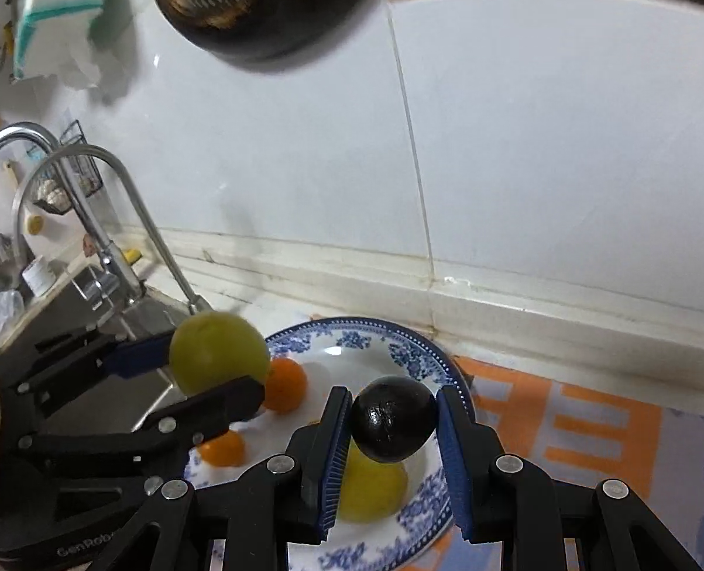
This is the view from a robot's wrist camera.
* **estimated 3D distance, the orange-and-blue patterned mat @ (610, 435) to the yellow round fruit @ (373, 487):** 15 cm
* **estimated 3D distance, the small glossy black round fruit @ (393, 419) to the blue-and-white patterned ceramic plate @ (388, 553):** 12 cm
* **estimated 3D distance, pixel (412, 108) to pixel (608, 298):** 18 cm
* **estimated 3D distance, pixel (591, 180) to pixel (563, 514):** 18 cm
